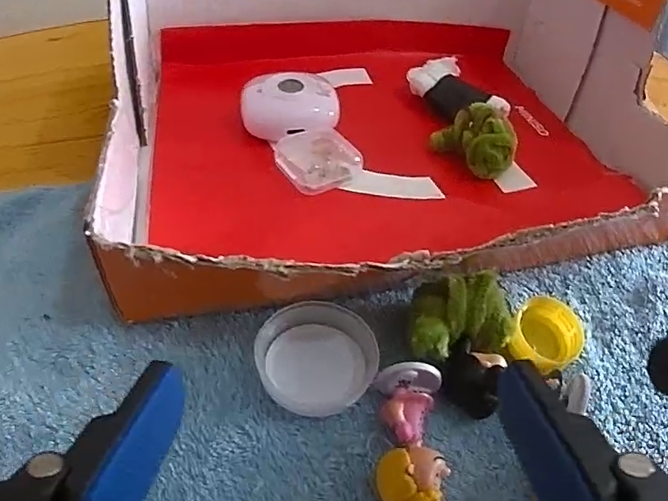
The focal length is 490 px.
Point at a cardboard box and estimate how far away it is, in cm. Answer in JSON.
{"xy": [575, 25], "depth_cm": 28.0}
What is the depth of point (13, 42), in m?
0.345
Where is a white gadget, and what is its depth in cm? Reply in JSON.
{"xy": [276, 104], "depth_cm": 23.5}
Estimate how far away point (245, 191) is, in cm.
21.7
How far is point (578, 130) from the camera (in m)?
0.296
